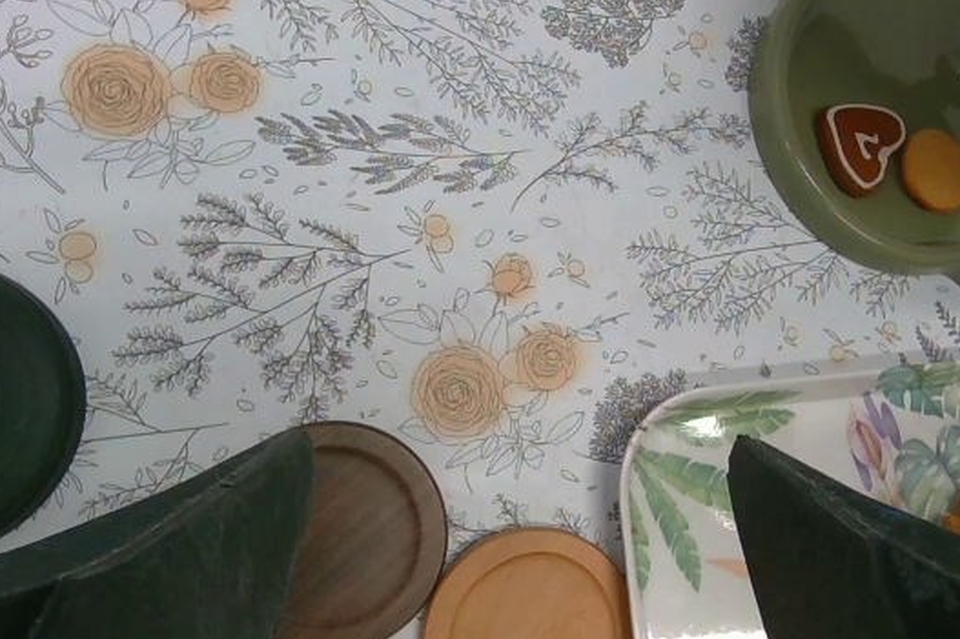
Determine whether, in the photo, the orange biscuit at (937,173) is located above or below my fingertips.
In the photo, the orange biscuit at (937,173) is above the fingertips.
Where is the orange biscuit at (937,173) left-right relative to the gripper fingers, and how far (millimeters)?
I'd say 208 millimeters right.
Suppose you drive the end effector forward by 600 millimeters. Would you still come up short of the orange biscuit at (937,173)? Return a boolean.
False
